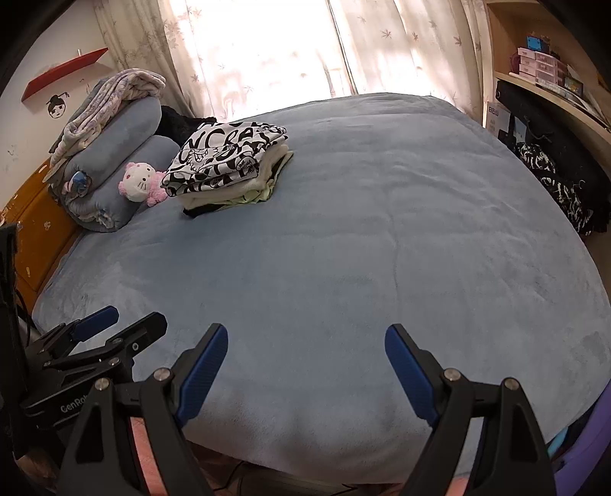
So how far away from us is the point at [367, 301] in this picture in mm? 318 millimetres
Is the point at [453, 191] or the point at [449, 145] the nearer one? the point at [453, 191]
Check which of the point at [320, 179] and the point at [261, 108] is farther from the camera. the point at [261, 108]
